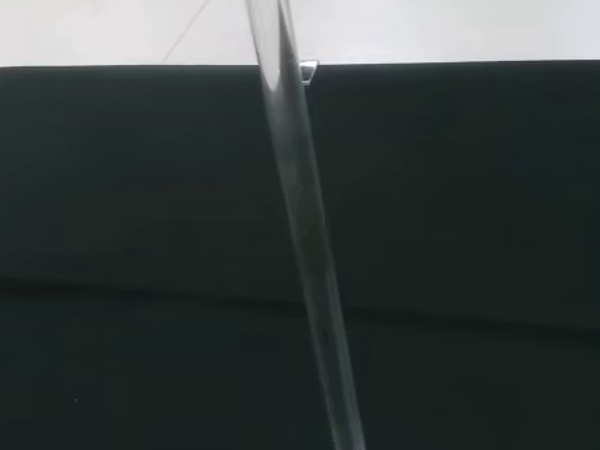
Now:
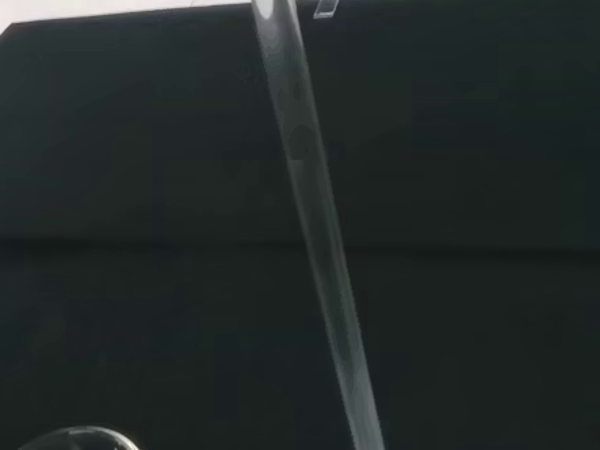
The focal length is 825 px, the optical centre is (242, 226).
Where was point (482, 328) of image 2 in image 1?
[432, 393]
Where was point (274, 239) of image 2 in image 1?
[244, 295]
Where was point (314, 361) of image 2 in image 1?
[276, 415]
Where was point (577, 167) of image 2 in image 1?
[526, 246]
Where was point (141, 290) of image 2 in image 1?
[115, 338]
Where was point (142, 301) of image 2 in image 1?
[116, 348]
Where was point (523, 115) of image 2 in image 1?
[480, 193]
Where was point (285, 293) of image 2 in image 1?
[251, 348]
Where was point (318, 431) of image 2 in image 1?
out of view
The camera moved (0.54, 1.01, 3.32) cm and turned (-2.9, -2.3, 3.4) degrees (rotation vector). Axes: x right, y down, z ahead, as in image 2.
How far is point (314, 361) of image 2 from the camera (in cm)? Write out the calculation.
Match in image 1: (276, 415)
Lens distortion: small
With the camera's turn undone = (276, 415) rotated by (2.9, 2.3, -3.4) degrees = (319, 369)
Disparity in y = 369 - 361 = 8 px, too small to triangulate
Depth: about 43.9 cm
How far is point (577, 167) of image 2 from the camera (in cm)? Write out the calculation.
Match in image 1: (526, 246)
Lens distortion: small
With the camera's turn undone = (526, 246) rotated by (2.9, 2.3, -3.4) degrees = (563, 186)
Disparity in y = 186 - 167 = 19 px
Pixels from centre = 186 - 226 = -40 px
Depth = (focal length * move down - pixels from centre * move ahead) / disparity = (825 * 1.01 - (-40) * 3.32) / 19 = (833.25 - (-132.8)) / 19 = 966.05 / 19 = 50.8 cm
